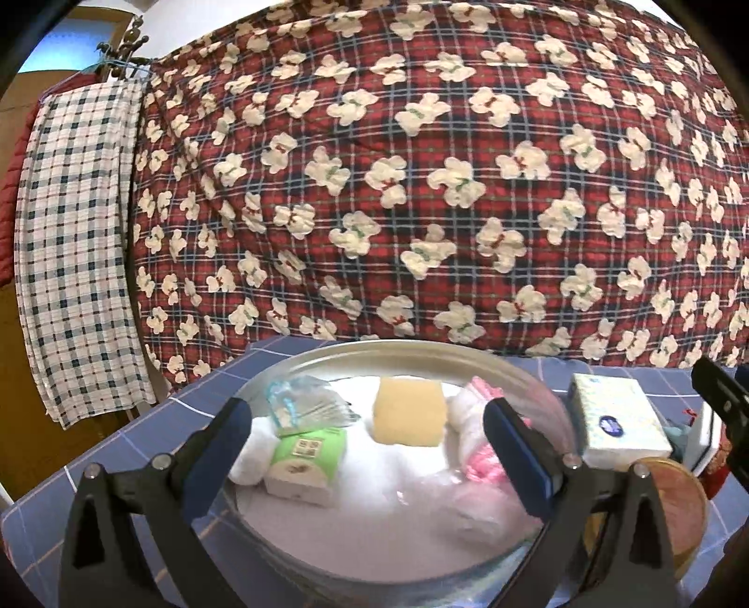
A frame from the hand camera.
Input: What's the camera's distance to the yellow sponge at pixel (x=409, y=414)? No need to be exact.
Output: 24 centimeters
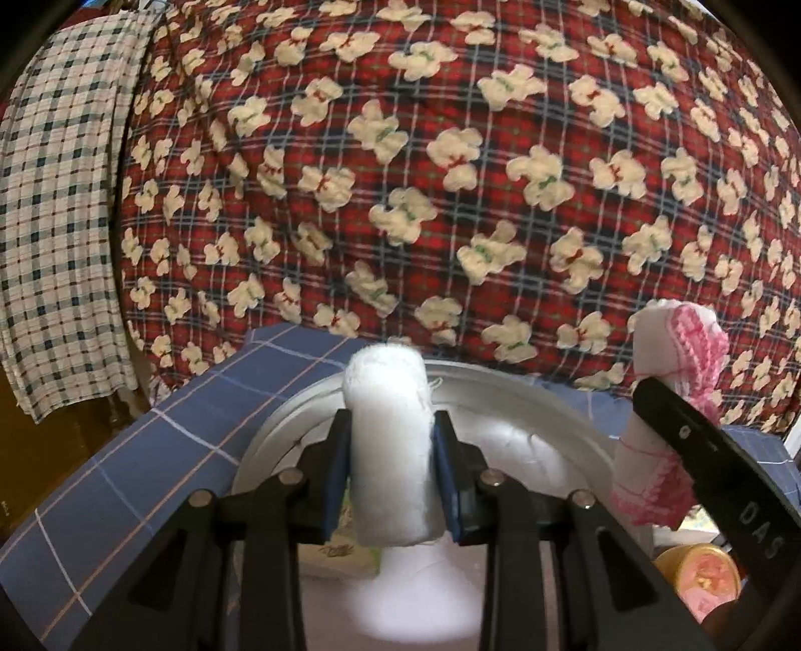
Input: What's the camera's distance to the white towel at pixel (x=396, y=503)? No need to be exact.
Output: 9 centimeters
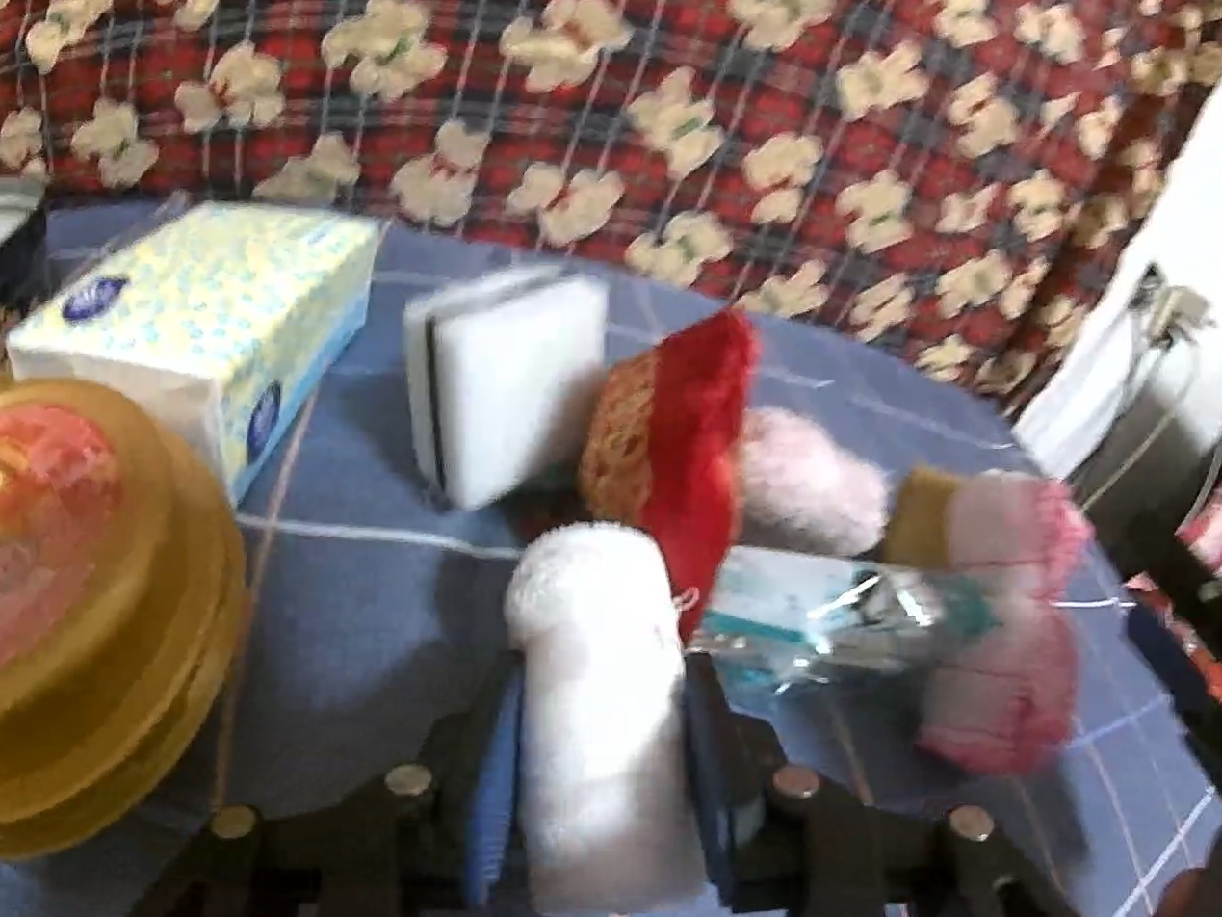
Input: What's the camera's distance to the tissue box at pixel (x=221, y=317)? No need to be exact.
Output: 13 centimeters
